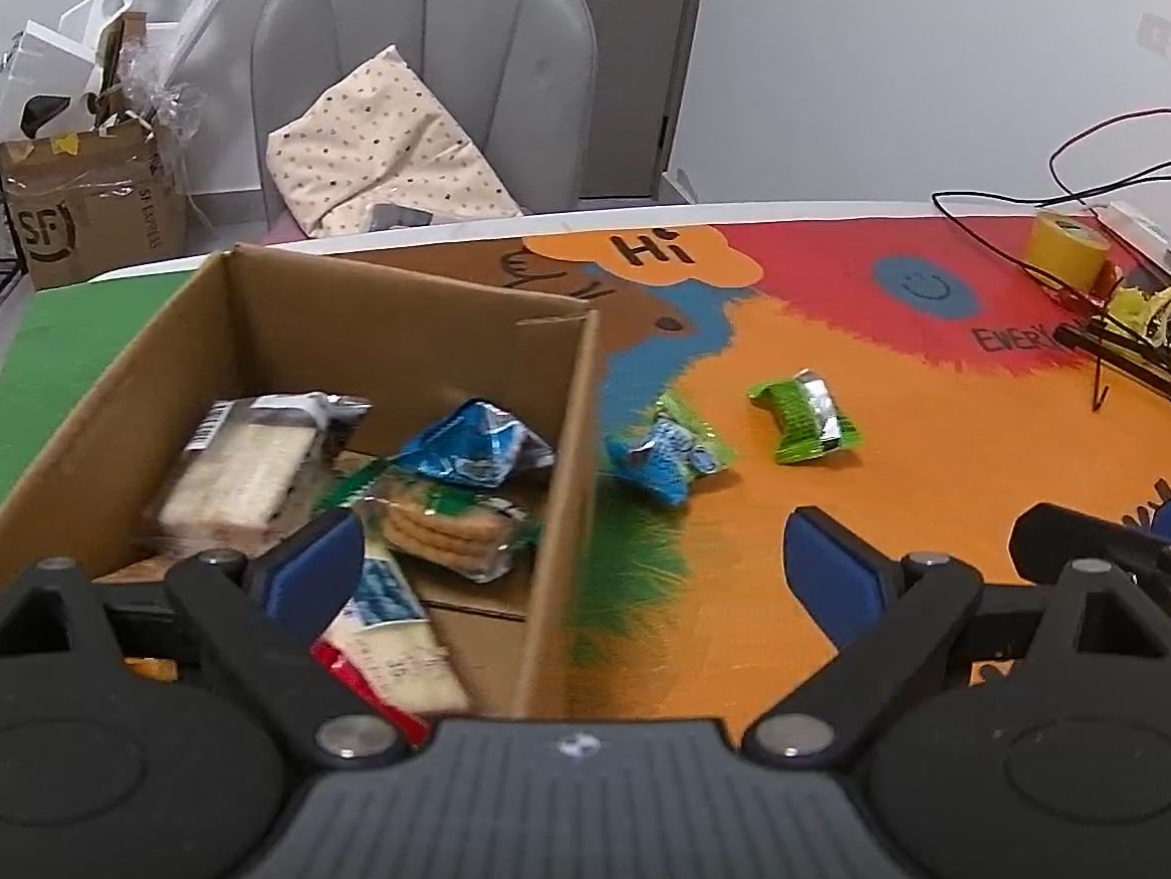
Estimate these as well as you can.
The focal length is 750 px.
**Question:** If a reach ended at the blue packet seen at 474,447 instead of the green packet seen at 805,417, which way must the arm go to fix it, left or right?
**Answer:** right

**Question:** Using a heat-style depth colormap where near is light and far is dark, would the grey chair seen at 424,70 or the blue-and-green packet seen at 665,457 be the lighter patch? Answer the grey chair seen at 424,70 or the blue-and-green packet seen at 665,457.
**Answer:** the blue-and-green packet

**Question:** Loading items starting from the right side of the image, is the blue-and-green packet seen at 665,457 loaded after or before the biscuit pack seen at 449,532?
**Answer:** before

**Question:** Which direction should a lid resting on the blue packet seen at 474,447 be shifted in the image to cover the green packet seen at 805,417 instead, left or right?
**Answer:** right

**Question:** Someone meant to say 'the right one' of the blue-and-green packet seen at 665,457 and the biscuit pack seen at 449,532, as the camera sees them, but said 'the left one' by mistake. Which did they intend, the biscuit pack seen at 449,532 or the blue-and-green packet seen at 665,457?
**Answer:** the blue-and-green packet

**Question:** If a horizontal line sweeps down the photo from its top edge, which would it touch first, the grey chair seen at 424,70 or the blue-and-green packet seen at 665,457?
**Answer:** the grey chair

